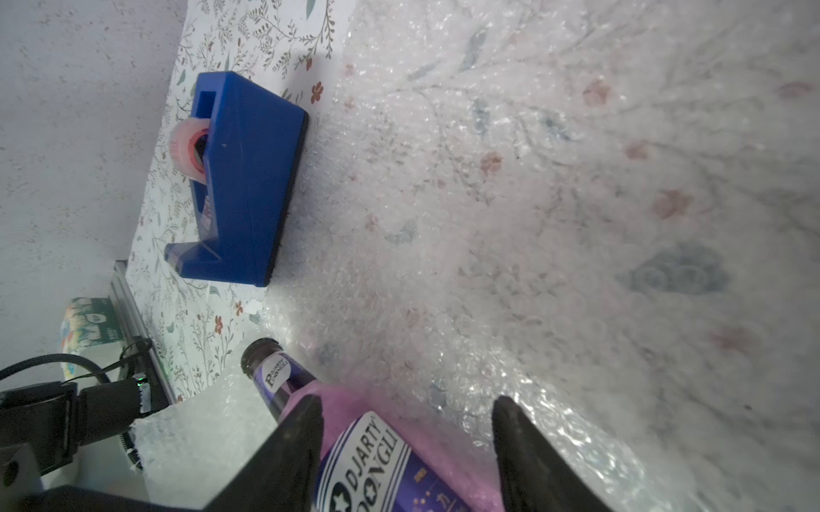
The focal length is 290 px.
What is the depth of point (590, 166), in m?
0.13
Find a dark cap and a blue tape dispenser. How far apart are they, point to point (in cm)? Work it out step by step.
Dark cap: at (260, 350), depth ≈ 19.8 cm
Blue tape dispenser: at (244, 177), depth ≈ 22.1 cm
Gap across the image ≈ 11.9 cm
Depth gap = 22.1 - 19.8 = 2.3 cm
Straight-line distance = √(gap across the image² + depth gap²) = √(11.9² + 2.3²) = 12.1 cm
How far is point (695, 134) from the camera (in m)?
0.11
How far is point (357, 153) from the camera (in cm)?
21.4
